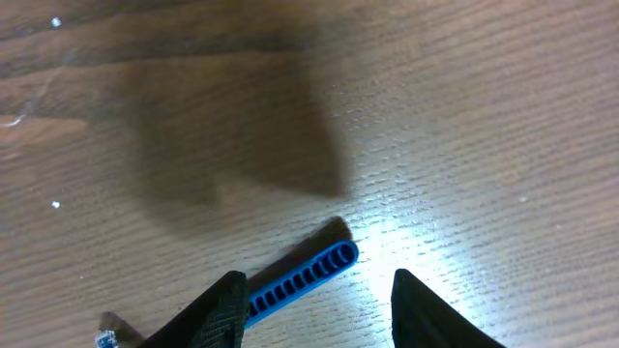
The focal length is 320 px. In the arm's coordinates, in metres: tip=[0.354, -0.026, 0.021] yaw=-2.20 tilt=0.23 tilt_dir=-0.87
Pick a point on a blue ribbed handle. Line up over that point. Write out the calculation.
Blue ribbed handle: at (336, 257)
Going straight down, the gripper lands at: (305, 240)
Gap right in the picture ≈ 0.012 m
Gap up in the picture ≈ -0.005 m
Picture right, in the arm's axes = (cos(yaw), sin(yaw)) = (cos(-2.20), sin(-2.20)) = (-0.589, -0.808)
Picture up, in the arm's axes = (-sin(yaw), cos(yaw)) = (0.808, -0.589)
Move = gap right × picture right + gap up × picture up = 0.012 × (-0.589, -0.808) + (-0.005) × (0.808, -0.589) = (-0.011, -0.007) m
Goal = tip + move = (0.354, -0.026) + (-0.011, -0.007) = (0.343, -0.033) m
Distance to move = √((-0.011)² + (-0.007)²) = 0.013 m
Lined up before moving (within 0.02 m)? 0.013 < 0.02, so yes
